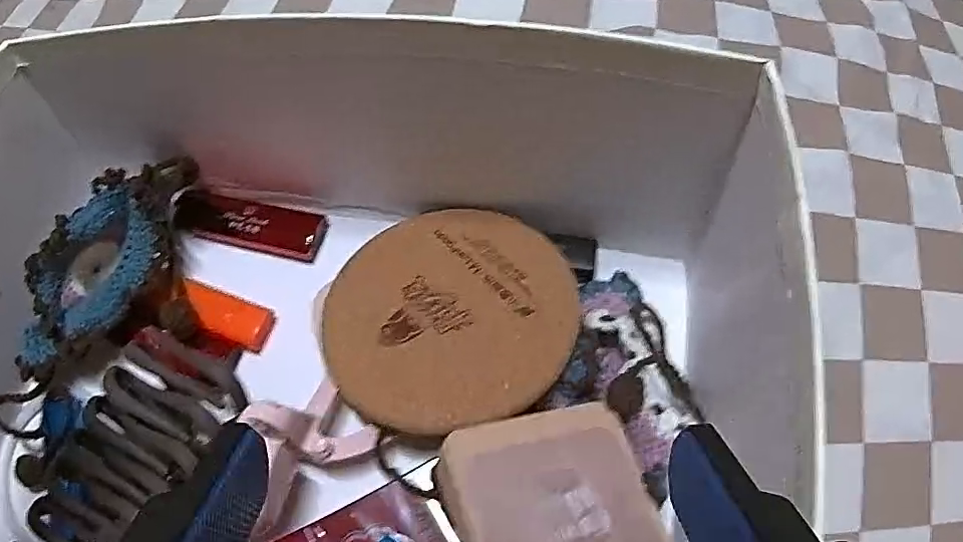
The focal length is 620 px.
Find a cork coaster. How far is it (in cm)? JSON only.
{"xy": [451, 320], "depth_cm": 22.3}
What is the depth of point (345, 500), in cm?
21.5
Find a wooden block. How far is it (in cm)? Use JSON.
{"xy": [561, 527], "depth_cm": 17.3}
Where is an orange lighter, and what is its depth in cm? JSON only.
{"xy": [229, 316], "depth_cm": 24.9}
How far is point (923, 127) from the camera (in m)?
0.289
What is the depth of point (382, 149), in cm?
23.4
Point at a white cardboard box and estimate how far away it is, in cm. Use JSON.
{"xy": [385, 100], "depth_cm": 21.1}
